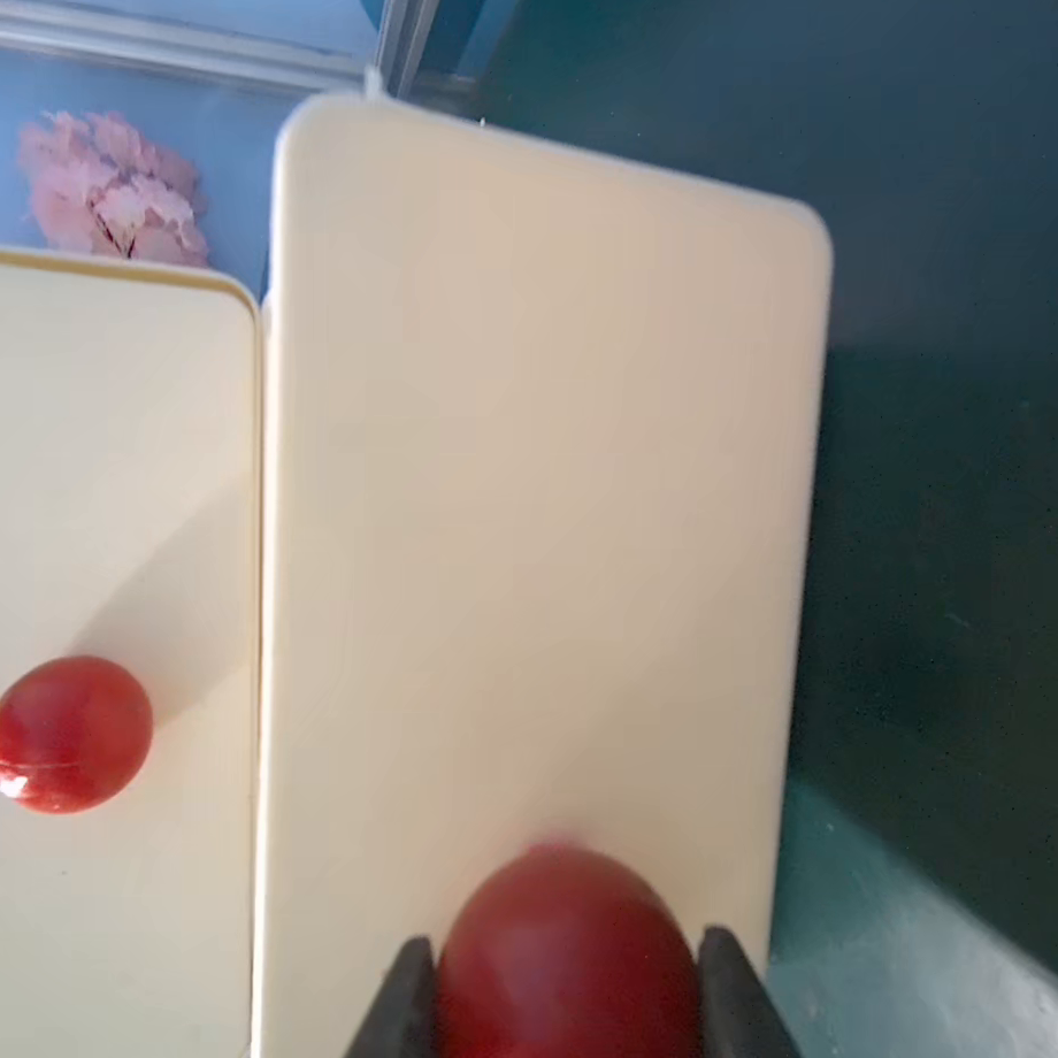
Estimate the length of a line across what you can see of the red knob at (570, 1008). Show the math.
Physical span ≈ 2.9 cm
Opposite edges: (440, 1012), (698, 1006)
Apparent span = √((698 − 440)² + (1012 − 1006)²) = 258 px
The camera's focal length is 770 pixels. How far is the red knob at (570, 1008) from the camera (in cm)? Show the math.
Depth = focal length × physical span / apparent span = 770 × 2.9 / 258 = 8.7 cm
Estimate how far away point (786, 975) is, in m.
0.23
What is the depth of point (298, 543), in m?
0.11
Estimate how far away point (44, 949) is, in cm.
18.4
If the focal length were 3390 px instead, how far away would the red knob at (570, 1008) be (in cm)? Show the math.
Depth = focal length × physical span / apparent span = 3390 × 2.9 / 258 = 38.1 cm
